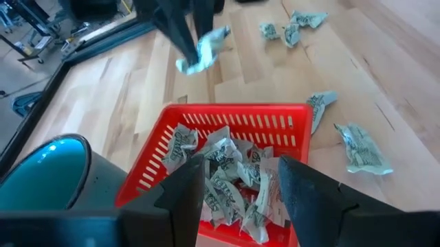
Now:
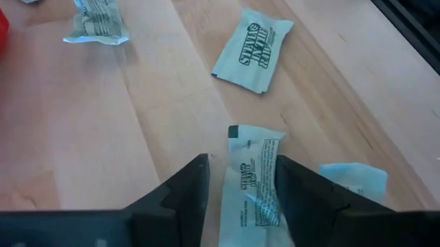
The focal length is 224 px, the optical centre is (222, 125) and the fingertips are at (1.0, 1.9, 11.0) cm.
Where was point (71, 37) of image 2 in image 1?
[350, 167]
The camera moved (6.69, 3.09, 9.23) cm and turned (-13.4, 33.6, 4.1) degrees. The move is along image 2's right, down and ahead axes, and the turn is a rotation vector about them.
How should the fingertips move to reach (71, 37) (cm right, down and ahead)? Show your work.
Same point in image 1: (350, 167)
Lens distortion: small
With the camera's turn undone = (350, 167) rotated by (13.4, -33.6, -4.1) degrees = (206, 107)
Shift in x = 206 - 71 = 135 px
Pixels from centre = 206 - 222 = -16 px
Depth = (focal length · move right - pixels from centre · move ahead) / shift = (224 · 6.69 - (-16) · 9.23) / 135 = (1498.56 - (-147.68)) / 135 = 1646.24 / 135 = 12.2 cm
Right of the camera = (x - centre x) · depth / focal length = (71 - 222) · 12.2 / 224 = -8.2 cm
Down from the camera = (y - centre y) · depth / focal length = (37 - 125) · 12.2 / 224 = -4.8 cm
Offset = (right, down, depth) - fingertips = (-8.2, -4.8, 12.2) - (1.0, 1.9, 11.0) = (-9.2, -6.7, 1.2) cm
Between the fingers? no
